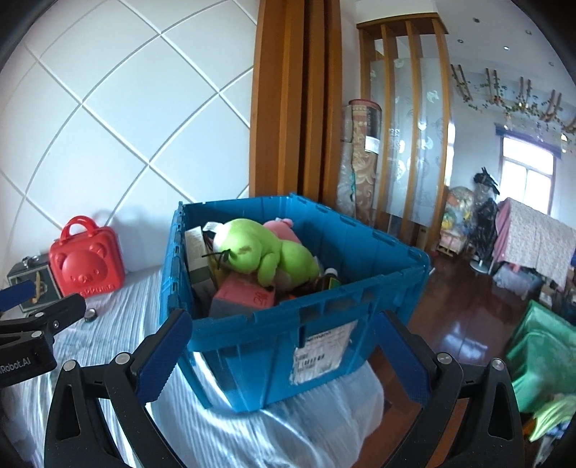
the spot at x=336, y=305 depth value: 262 mm
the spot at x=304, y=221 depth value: 687 mm
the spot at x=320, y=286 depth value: 386 mm
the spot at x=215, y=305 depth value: 294 mm
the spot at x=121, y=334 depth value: 479 mm
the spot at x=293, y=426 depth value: 318 mm
